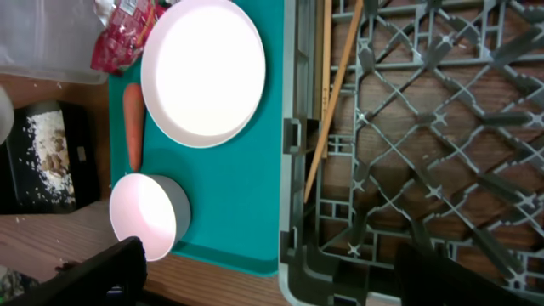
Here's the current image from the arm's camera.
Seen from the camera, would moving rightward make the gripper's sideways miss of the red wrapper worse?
Yes.

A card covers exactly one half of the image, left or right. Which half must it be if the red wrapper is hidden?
Left.

